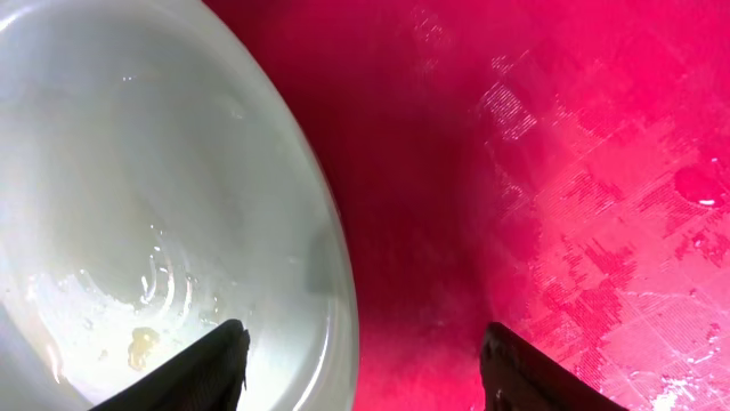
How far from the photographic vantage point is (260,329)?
0.116m

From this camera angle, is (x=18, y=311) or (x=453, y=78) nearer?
(x=453, y=78)

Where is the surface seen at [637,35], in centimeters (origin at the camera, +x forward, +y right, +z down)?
(7.6, 5.7, -3.5)

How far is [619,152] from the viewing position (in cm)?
8.2

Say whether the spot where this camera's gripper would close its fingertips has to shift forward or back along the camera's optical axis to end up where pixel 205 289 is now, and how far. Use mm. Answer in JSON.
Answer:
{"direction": "forward", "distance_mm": 21}

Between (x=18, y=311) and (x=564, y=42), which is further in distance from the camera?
(x=18, y=311)

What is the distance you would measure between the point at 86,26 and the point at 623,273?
0.154 metres

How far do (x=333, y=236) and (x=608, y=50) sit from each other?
0.078 meters

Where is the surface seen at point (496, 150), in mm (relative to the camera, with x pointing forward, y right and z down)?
(89, 33, -13)

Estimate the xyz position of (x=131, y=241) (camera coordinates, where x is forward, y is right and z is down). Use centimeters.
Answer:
(11.8, -7.4, 1.2)

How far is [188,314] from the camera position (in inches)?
4.72

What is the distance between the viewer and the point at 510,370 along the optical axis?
0.076 metres

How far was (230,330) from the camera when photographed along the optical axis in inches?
3.40

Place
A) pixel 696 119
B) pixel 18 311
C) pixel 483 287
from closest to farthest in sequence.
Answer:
pixel 696 119
pixel 483 287
pixel 18 311

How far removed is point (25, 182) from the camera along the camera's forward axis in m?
0.122

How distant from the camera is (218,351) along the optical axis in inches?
3.08

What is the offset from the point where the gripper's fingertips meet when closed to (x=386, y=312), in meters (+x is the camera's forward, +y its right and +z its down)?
(0.013, 0.007, -0.003)

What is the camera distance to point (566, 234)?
0.291 feet

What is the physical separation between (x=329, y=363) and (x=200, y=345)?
0.048 m

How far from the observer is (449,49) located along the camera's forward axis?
0.087 m

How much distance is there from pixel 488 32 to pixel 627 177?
4.5 centimetres

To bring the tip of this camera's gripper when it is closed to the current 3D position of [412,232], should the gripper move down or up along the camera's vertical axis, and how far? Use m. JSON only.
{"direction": "up", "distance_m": 0.027}

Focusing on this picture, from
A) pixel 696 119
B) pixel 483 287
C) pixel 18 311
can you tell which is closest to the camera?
pixel 696 119

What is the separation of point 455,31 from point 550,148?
0.035 meters

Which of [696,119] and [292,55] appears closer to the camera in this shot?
[696,119]

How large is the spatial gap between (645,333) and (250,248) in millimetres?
105

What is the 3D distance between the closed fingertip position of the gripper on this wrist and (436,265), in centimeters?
2.8
